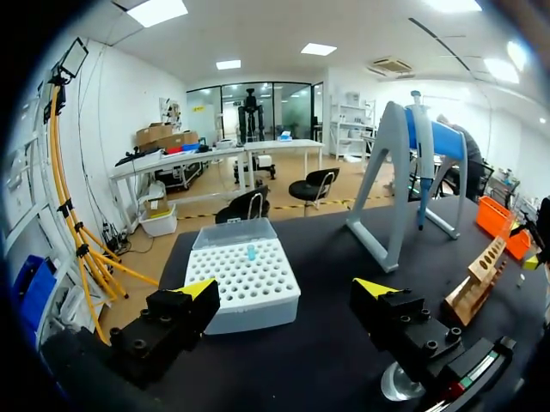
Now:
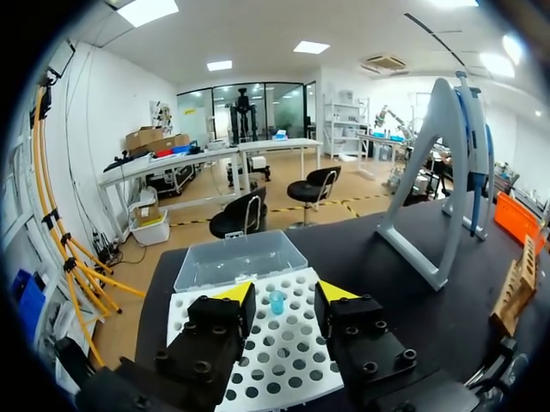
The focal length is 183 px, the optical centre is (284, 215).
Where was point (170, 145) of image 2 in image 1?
[179, 142]
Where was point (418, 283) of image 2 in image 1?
[370, 264]
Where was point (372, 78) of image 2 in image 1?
[379, 80]
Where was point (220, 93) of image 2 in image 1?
[229, 91]
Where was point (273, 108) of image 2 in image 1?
[281, 107]
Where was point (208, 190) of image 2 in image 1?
[215, 186]
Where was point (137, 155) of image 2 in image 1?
[148, 151]
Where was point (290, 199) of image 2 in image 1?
[291, 197]
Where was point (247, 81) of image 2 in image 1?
[255, 80]
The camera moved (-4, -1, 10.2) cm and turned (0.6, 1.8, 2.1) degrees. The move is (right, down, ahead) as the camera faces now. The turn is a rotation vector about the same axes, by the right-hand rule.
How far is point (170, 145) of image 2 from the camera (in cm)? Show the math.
Match in image 1: (179, 142)
Lens distortion: too large to triangulate
Estimated depth ~ 218.0 cm
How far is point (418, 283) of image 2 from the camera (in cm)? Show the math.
Match in image 1: (370, 264)
Lens distortion: too large to triangulate
Estimated depth ~ 19.2 cm
